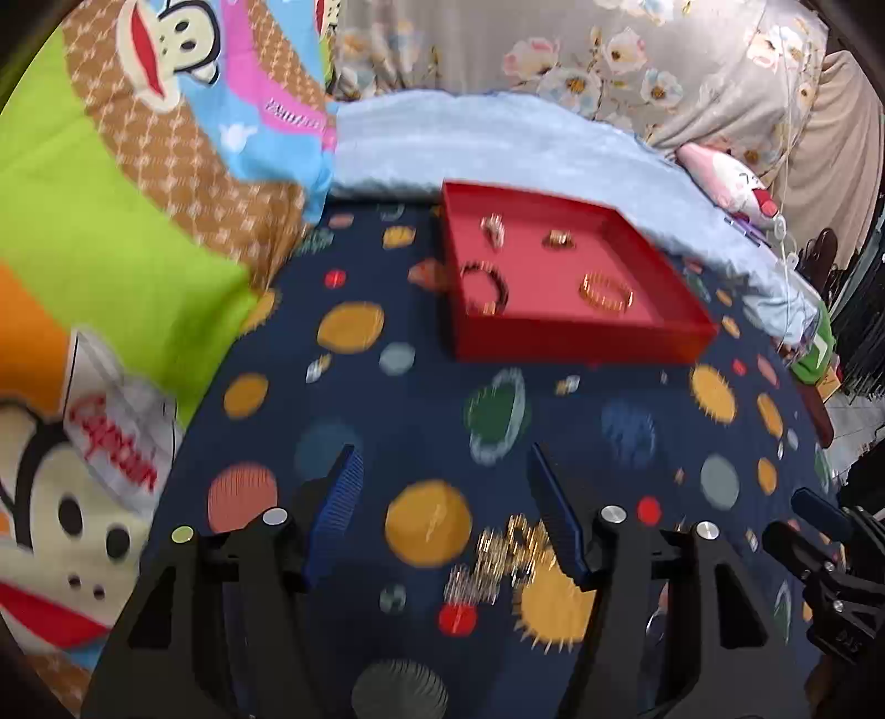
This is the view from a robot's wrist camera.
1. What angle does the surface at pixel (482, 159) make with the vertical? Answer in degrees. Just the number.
86
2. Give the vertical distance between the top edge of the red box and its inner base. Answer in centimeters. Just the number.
4.8
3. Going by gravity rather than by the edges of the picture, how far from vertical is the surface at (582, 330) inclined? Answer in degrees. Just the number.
1
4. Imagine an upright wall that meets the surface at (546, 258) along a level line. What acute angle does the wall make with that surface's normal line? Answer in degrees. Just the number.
1
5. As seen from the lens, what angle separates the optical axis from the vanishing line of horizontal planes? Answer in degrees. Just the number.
49
